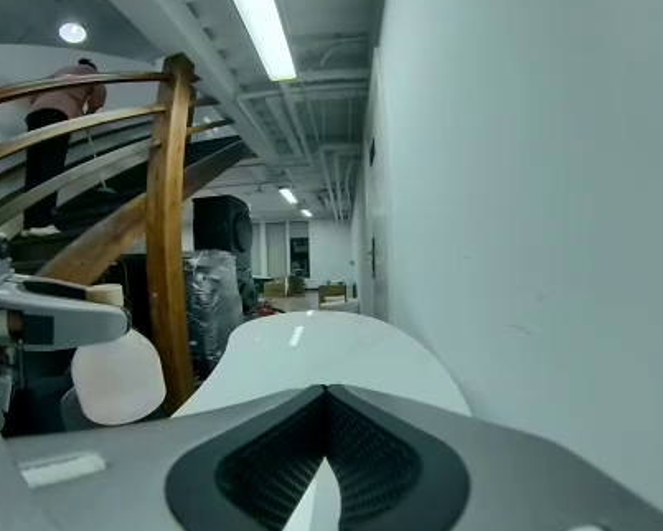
how far away is the spot located at (119,383) from pixel (342,164)
In inches, please.
Measured in 3D, the distance from pixel (342,164) to the spot located at (119,383) is 124.6 inches.
For pixel (411,187) and the spot located at (119,383), whose distance to the camera is larger?
Of pixel (411,187) and the spot located at (119,383), the more distant from the viewpoint is pixel (411,187).
Please determine how far apart pixel (178,144) and pixel (169,96) are. In inches, please.
The Euclidean distance from pixel (178,144) to pixel (169,96) measures 11.7 inches.
please estimate depth for pixel (169,96)
In inches, please.
The distance from the camera to pixel (169,96) is 44.0 inches.
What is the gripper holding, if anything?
The gripper does not appear to be holding anything.
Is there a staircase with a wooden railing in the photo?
Yes, there is a staircase with a wooden railing on the left.
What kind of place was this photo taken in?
Indoors, in an office-like or workshop space
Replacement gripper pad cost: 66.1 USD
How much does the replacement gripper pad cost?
66.1 USD
